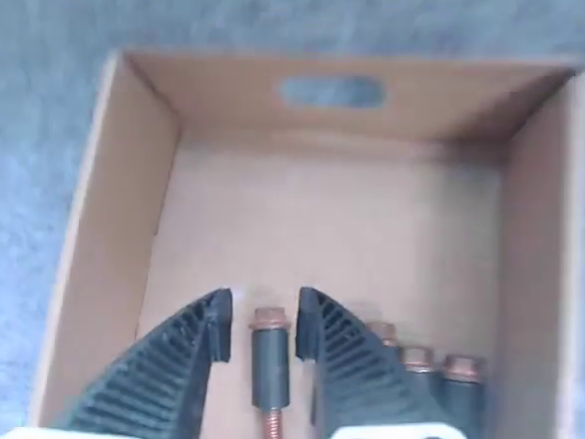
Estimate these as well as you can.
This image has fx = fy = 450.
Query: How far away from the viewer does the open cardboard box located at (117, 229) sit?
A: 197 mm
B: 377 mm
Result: A
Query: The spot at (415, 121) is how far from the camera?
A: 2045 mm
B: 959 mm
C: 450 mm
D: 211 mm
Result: D
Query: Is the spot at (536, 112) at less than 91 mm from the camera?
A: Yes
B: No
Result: B
